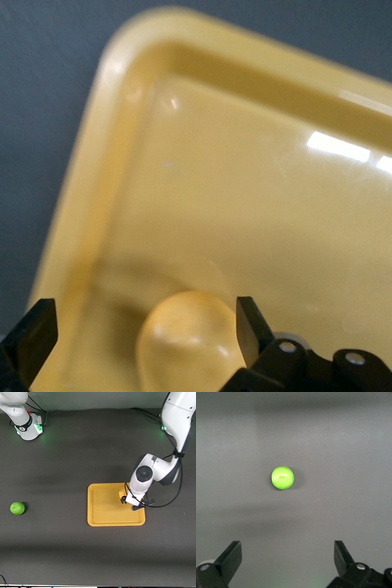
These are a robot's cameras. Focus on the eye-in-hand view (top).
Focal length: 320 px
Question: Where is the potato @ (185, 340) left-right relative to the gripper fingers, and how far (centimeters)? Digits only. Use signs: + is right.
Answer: +2.1

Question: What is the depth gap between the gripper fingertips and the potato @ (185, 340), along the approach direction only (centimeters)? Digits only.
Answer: 1.9

